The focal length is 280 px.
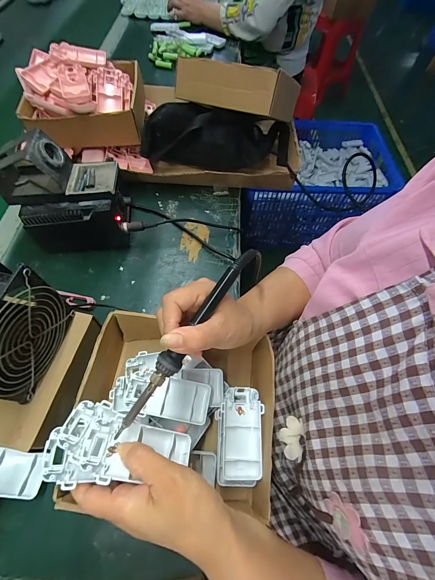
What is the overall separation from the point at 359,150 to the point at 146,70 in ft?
3.318

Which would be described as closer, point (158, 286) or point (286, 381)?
point (286, 381)

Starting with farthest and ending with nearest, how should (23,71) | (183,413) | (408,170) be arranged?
(408,170) → (23,71) → (183,413)

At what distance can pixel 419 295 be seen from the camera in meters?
0.219

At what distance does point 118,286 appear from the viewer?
1.492 feet

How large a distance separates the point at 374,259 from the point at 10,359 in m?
0.365

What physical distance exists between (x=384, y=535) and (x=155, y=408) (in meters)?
0.226

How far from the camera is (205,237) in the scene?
513mm

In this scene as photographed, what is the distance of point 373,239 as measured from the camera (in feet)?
0.857

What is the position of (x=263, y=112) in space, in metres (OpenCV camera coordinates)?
(0.085, -0.326, 0.506)

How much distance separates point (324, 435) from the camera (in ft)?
0.831

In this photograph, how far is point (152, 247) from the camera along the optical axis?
19.73 inches

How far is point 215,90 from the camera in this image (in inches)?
20.62

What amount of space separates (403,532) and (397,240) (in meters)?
0.218

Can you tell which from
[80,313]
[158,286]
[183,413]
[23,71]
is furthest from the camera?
[23,71]

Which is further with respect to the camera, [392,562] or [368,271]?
[368,271]

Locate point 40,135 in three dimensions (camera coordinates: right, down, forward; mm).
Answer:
(-247, -215, 386)

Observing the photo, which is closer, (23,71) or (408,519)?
(408,519)

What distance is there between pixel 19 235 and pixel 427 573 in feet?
2.066

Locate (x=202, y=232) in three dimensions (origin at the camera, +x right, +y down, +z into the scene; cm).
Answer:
(-2.8, -10.9, 52.0)

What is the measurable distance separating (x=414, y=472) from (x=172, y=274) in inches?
15.07

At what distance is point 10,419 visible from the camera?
30.5cm

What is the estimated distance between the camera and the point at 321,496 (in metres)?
0.243
